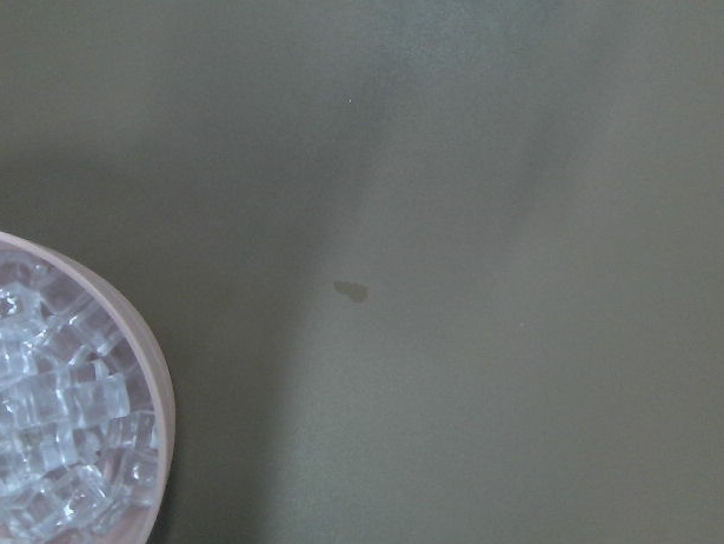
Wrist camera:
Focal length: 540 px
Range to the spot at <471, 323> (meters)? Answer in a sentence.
The photo places the spot at <471, 323> at a depth of 0.340 metres.
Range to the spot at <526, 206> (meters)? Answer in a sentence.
The photo places the spot at <526, 206> at a depth of 0.337 metres.
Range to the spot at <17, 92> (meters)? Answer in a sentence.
The photo places the spot at <17, 92> at a depth of 0.328 metres.
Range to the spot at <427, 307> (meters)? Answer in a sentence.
The photo places the spot at <427, 307> at a depth of 0.339 metres.
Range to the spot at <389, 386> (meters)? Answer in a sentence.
The photo places the spot at <389, 386> at a depth of 0.341 metres.
